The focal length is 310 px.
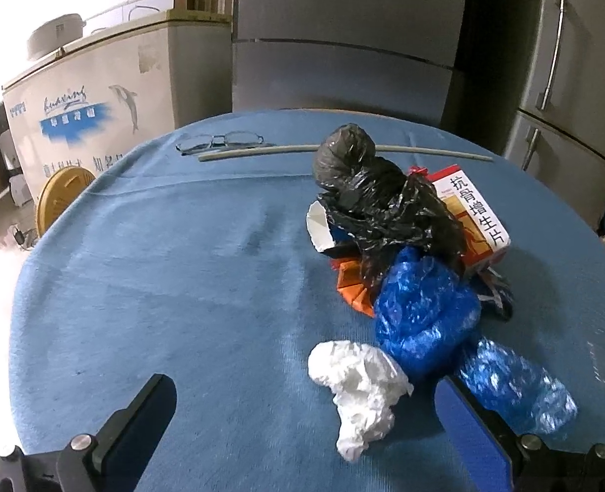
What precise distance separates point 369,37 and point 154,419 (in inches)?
32.44

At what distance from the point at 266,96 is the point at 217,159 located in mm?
461

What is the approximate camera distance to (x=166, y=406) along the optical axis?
8.8cm

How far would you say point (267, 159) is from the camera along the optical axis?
411 millimetres

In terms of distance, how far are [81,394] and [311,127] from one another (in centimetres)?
53.3

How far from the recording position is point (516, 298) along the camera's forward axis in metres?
0.234

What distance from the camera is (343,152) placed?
0.602ft

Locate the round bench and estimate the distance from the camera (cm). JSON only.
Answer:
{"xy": [156, 297], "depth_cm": 21.2}

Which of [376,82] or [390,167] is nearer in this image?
[390,167]

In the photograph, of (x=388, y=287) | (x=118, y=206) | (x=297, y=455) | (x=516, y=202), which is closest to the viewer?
(x=297, y=455)

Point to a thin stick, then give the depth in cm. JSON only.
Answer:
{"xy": [403, 149], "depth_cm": 48.6}

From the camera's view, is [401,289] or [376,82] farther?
[376,82]

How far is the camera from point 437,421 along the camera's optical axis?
0.147 meters

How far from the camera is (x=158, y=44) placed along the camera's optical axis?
0.738 meters

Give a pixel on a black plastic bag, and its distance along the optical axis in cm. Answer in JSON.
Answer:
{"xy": [379, 197], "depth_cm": 18.0}

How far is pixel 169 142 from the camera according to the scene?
18.61 inches

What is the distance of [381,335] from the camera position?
0.165m

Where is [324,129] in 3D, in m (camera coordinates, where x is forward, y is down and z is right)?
(0.538, -0.216, 0.041)

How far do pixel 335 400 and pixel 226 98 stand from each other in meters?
1.242

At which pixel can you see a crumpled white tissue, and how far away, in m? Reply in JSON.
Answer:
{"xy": [362, 391], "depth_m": 0.129}

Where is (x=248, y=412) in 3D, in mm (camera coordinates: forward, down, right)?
(150, 92, -31)

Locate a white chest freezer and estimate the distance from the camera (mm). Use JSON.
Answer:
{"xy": [106, 98], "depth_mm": 858}

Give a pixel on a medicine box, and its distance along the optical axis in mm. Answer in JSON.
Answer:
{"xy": [478, 217], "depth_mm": 205}
